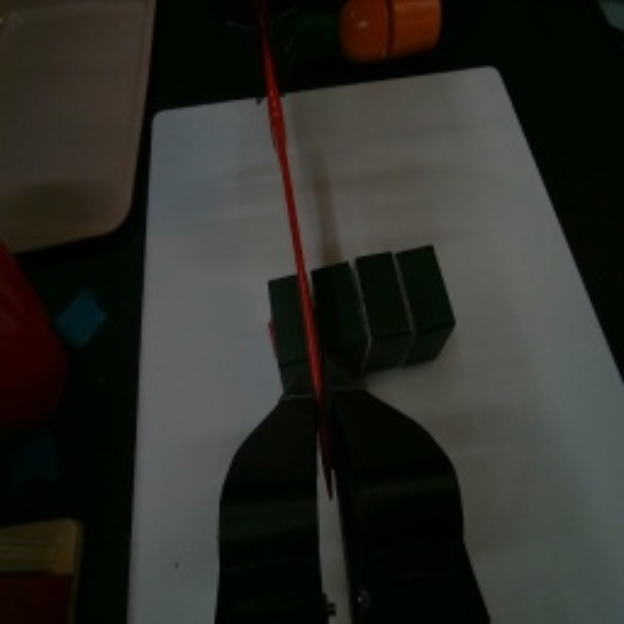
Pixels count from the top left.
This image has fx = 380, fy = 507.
The camera depth at the white cutting board at x=220, y=220 is 229 millimetres.
Along the camera's viewing axis, pixel x=271, y=471 is 79 millimetres out.
As the crow flies, pixel x=410, y=388 to pixel x=318, y=54 is 194 millimetres.
The picture puts pixel x=542, y=340 at a depth of 192 millimetres.
The distance from the white cutting board at x=220, y=220 to pixel x=205, y=474 is 113 millimetres.
Straight-line distance, pixel x=522, y=576 to pixel x=500, y=188: 161 millimetres.
